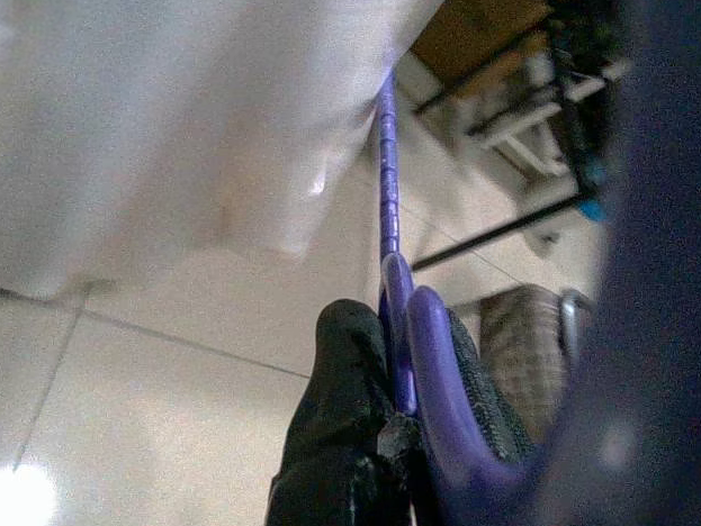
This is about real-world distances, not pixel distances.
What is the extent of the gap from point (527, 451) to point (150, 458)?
30.95 inches

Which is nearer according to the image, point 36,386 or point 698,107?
point 698,107

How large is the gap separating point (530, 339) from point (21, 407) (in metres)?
0.834

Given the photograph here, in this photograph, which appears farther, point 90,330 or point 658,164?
point 90,330

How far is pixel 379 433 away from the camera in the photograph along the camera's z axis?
0.061m

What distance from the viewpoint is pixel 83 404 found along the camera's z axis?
0.669 meters

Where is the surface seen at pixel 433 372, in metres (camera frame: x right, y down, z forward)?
(0.012, 0.016, 0.066)

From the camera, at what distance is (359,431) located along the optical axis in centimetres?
6.1

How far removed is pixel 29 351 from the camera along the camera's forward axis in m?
0.639

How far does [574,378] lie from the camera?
5.5 centimetres

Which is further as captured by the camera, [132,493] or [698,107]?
[132,493]

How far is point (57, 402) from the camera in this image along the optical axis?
25.51 inches

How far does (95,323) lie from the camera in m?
0.699

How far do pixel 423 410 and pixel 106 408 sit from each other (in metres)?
0.759

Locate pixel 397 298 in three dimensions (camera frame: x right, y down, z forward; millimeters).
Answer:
(9, 7, 88)

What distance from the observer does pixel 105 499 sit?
2.179ft
